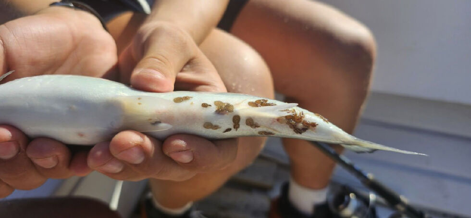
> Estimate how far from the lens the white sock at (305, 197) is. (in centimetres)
95.9 cm
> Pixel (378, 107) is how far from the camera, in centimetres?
123.8 cm
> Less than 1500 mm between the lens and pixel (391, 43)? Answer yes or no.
yes
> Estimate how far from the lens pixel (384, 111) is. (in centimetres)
123.9 cm
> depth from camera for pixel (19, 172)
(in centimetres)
61.1 cm
